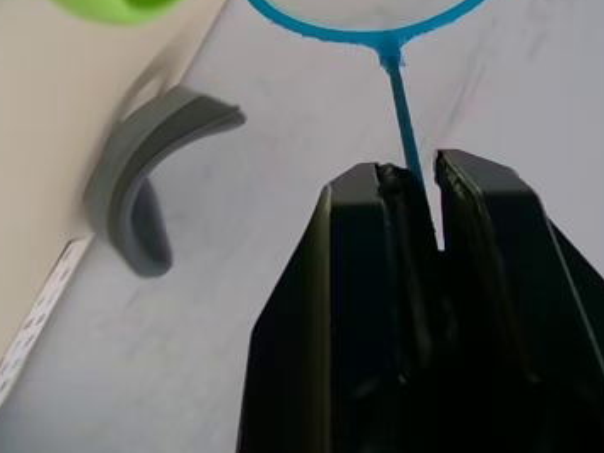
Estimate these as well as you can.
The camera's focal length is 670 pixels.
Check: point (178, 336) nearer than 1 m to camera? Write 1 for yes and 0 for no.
1

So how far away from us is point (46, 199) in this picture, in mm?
Roughly 521 mm from the viewpoint.

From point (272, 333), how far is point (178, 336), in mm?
Best guess: 680 mm.

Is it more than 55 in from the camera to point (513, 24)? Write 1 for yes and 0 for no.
0

